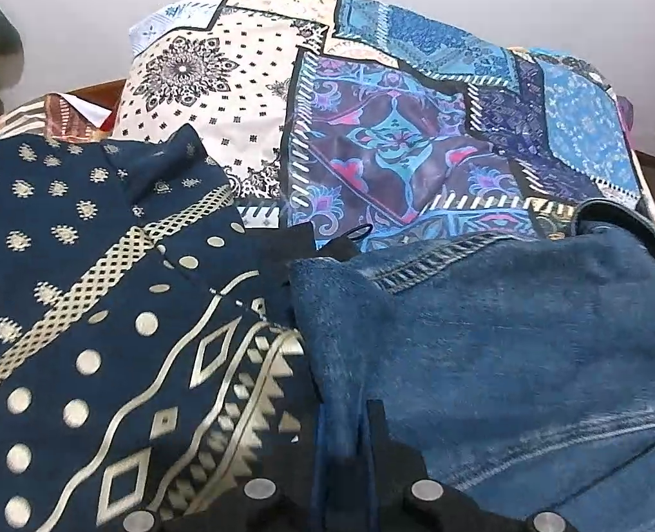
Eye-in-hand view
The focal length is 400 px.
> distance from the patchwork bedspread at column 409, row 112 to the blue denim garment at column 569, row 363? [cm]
28.6 centimetres
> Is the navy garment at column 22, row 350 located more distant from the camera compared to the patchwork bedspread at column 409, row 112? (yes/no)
No
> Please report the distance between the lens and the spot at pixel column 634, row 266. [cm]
16.6 centimetres
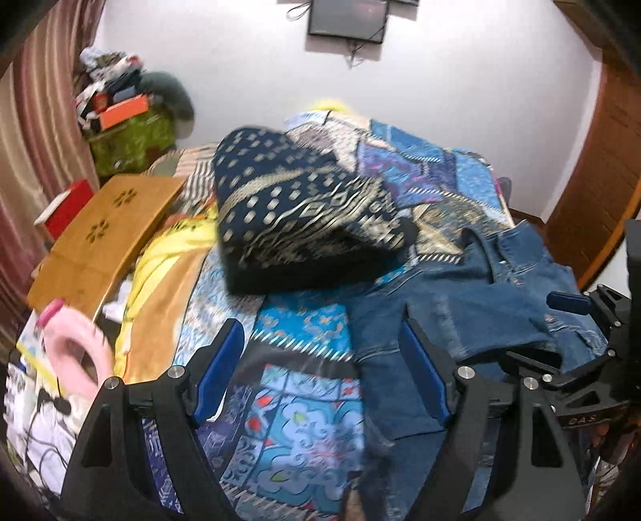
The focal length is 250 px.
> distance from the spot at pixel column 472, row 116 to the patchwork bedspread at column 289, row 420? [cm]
175.7 centimetres
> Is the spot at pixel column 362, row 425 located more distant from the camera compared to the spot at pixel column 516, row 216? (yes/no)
No
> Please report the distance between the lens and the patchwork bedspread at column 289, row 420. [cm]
21.8 centimetres
